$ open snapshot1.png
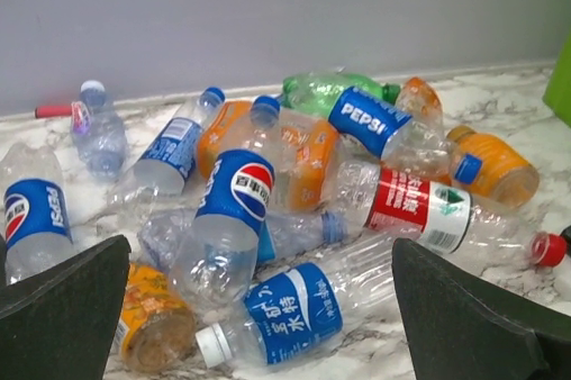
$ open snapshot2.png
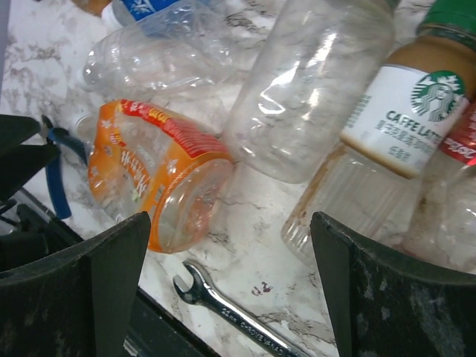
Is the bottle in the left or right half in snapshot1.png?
left
